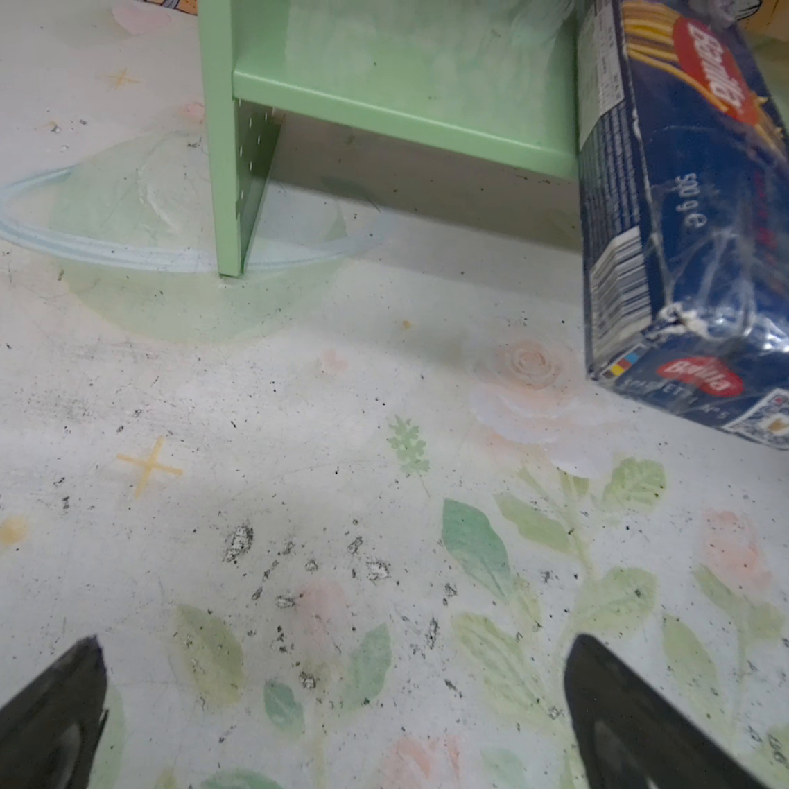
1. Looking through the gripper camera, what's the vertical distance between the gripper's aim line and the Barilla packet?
Nudge it 2.0 in up.
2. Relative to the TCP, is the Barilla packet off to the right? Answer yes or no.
Yes.
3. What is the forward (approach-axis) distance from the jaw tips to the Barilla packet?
Looks like 2.3 in.
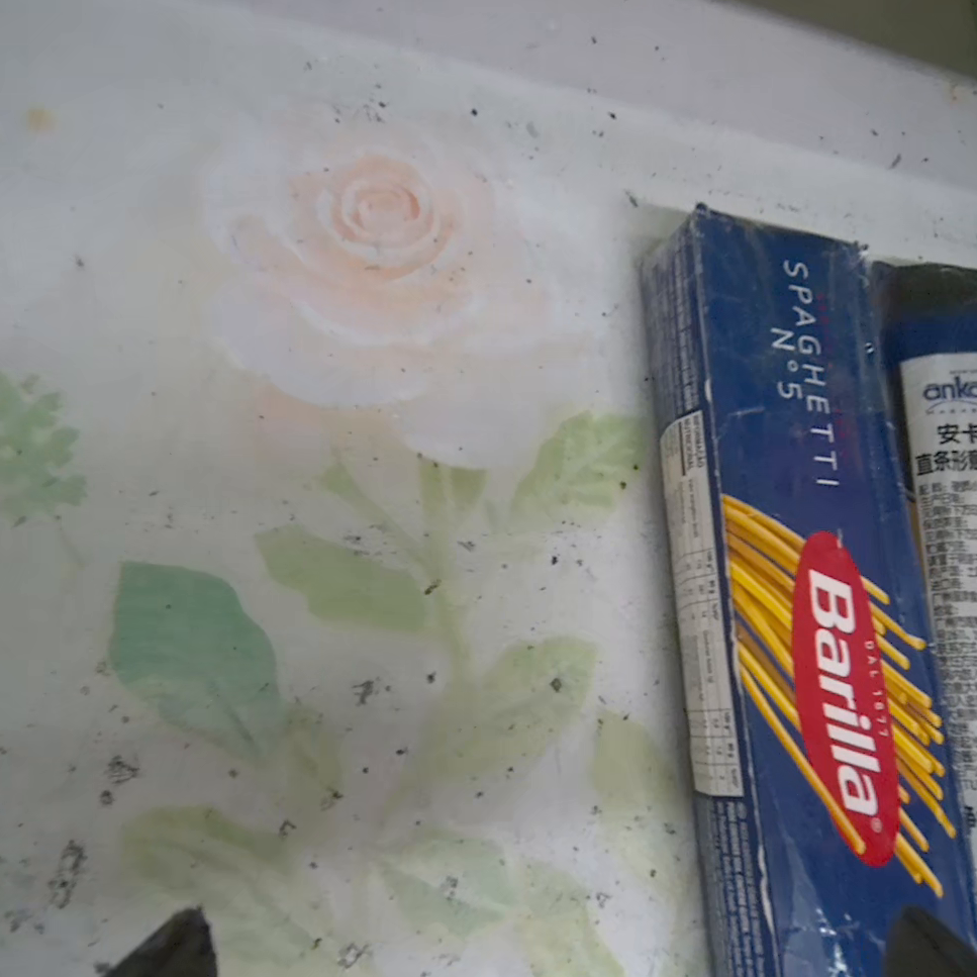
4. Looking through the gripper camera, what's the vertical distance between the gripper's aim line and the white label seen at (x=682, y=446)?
Nudge it 1.2 in up.
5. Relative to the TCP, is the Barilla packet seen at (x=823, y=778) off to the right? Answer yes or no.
Yes.
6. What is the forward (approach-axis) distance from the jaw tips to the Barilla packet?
Looks like 2.9 in.
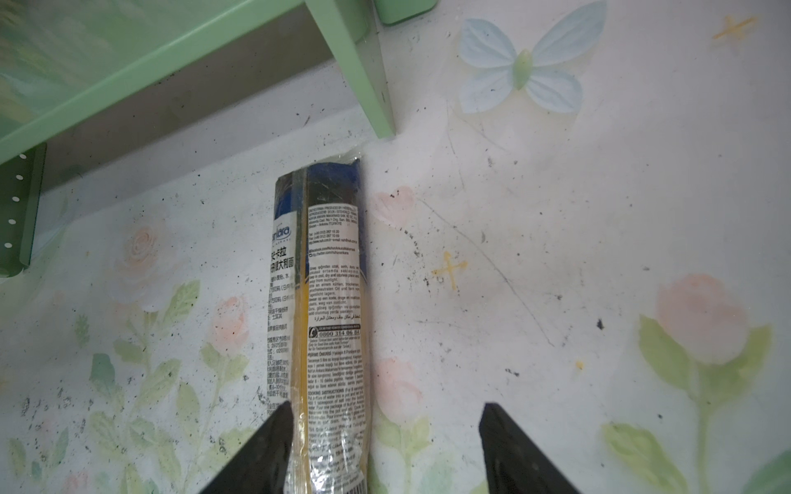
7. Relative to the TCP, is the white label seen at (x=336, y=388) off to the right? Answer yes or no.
No.
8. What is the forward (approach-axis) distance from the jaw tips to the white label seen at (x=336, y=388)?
Looks like 2.4 in.
